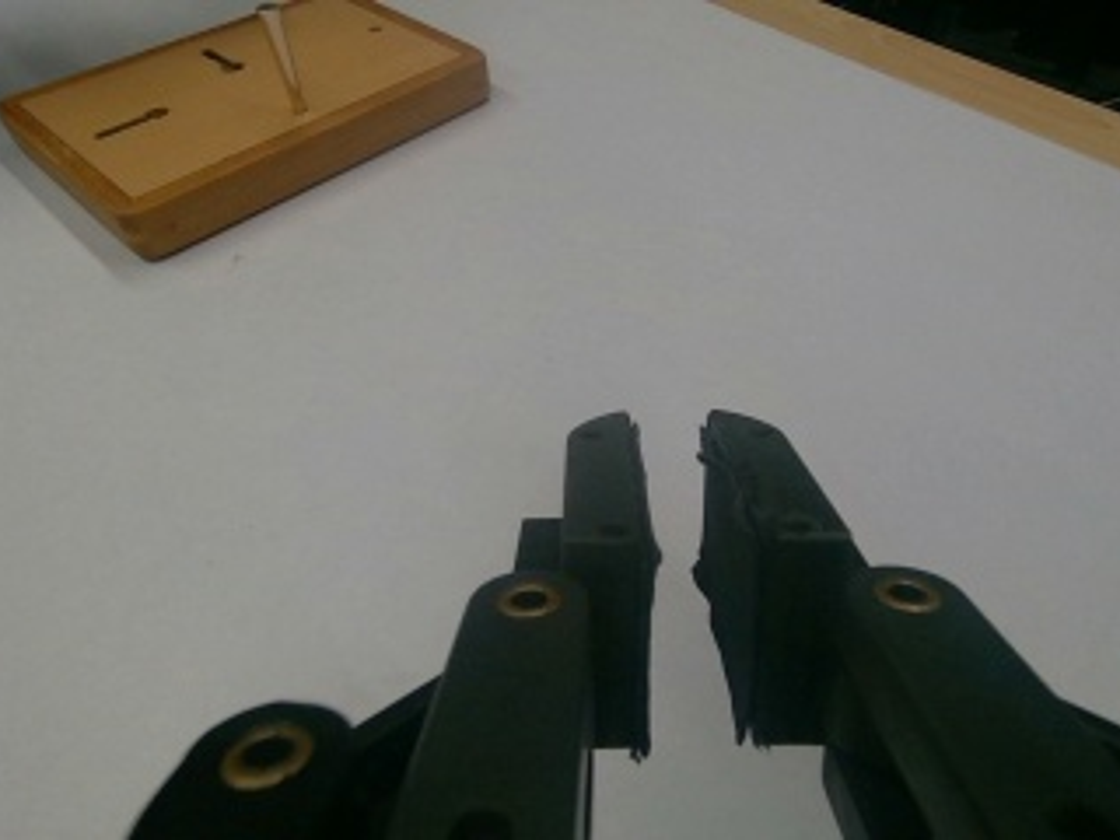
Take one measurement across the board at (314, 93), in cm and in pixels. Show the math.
Physical span ~ 17.0 cm
Endpoints: (61, 186), (459, 41)
Span in the image = sqrt((459 - 61)**2 + (186 - 41)**2) = 424 px
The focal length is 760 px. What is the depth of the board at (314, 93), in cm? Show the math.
Depth = focal length * physical span / span in the image = 760 * 17.0 / 424 = 30.5 cm
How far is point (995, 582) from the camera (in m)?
0.20
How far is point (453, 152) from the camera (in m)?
0.32
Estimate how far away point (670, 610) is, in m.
0.19
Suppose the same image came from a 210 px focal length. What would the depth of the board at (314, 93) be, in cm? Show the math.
Depth = focal length * physical span / span in the image = 210 * 17.0 / 424 = 8.4 cm
